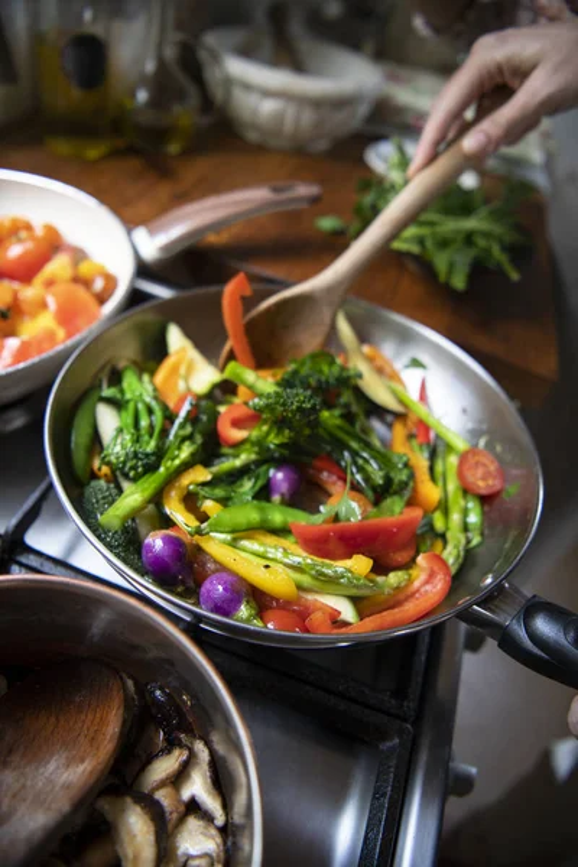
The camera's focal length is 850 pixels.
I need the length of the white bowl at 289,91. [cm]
About 15.9cm.

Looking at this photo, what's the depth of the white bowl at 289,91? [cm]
About 76.1cm.

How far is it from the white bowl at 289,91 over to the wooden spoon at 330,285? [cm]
About 31.9cm.

